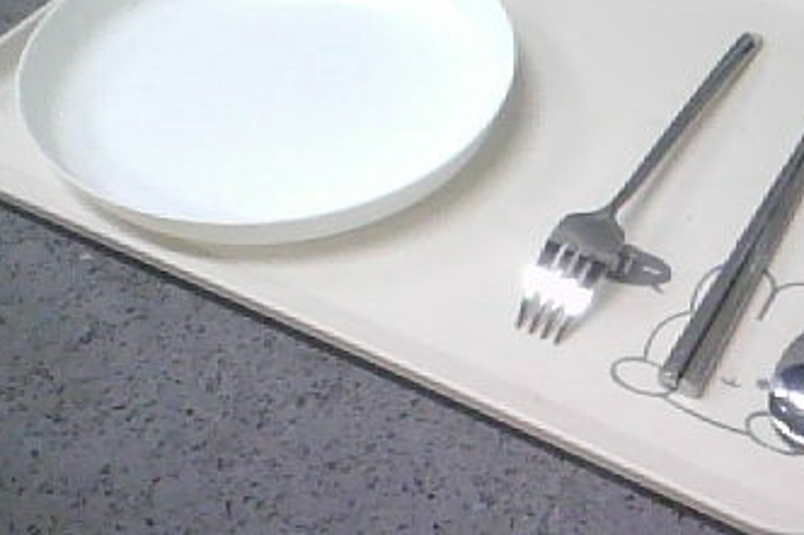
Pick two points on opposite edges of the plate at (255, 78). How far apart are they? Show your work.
True size ≈ 18.2 cm
Edge pixels: (18, 82), (509, 82)
Apparent size = 509 - 18 = 491 px
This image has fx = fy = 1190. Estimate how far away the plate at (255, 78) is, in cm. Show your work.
Distance = focal length * true size / apparent size = 1190 * 18.2 / 491 = 44.1 cm
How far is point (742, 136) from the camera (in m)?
0.46
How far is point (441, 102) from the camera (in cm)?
46.3
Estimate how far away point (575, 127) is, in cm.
46.3
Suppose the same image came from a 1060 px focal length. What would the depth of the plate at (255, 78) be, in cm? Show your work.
Distance = focal length * true size / apparent size = 1060 * 18.2 / 491 = 39.3 cm
